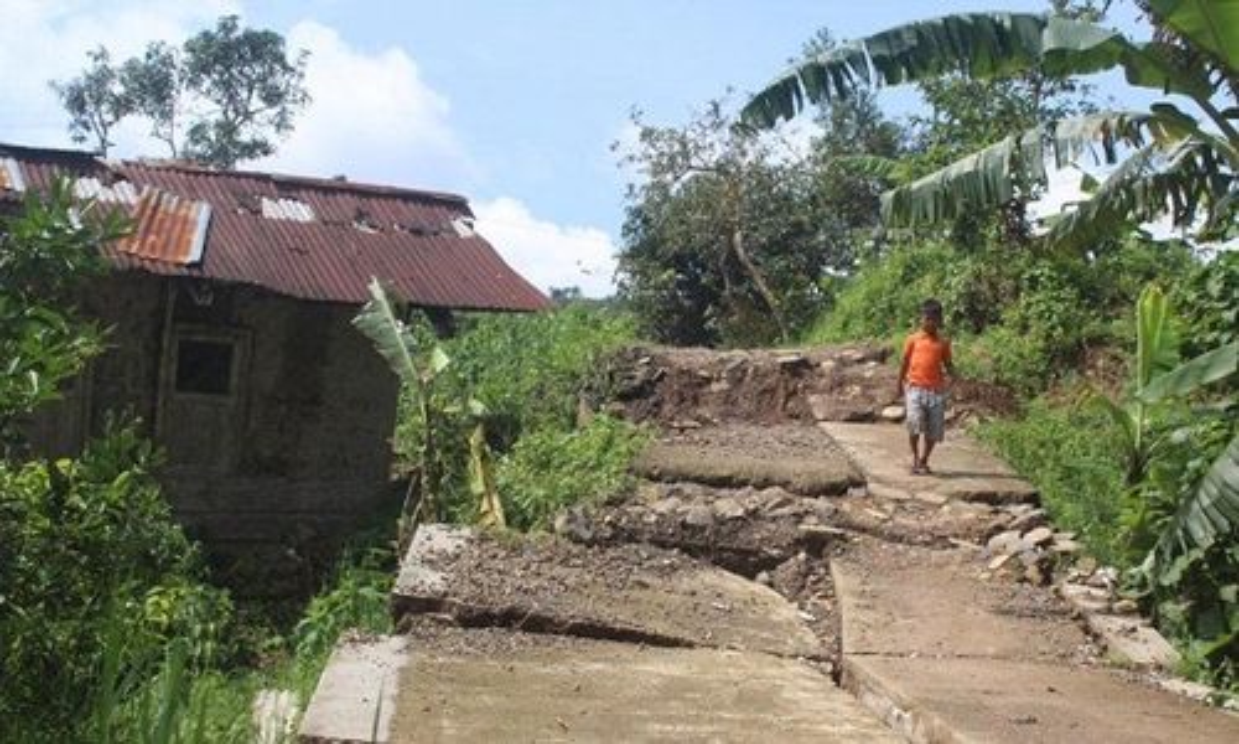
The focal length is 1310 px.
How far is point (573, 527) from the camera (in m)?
7.94
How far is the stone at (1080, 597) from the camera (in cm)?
726.2
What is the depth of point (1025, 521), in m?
8.43
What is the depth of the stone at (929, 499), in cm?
896.9
